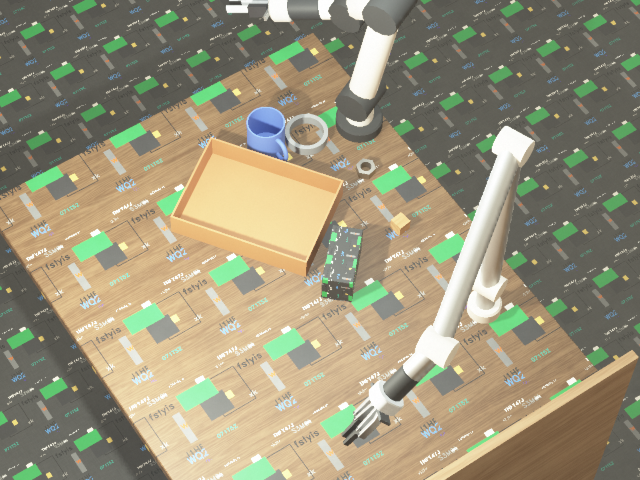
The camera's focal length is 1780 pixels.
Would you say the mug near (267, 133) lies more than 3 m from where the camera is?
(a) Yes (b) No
a
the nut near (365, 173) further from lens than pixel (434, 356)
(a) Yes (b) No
a
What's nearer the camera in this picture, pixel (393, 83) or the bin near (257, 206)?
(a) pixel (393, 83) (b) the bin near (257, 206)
b
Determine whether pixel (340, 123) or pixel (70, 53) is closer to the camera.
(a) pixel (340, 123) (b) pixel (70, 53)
a
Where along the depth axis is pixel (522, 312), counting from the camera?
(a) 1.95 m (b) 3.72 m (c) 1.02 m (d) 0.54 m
b
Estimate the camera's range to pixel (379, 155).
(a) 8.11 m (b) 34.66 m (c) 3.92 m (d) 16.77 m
c
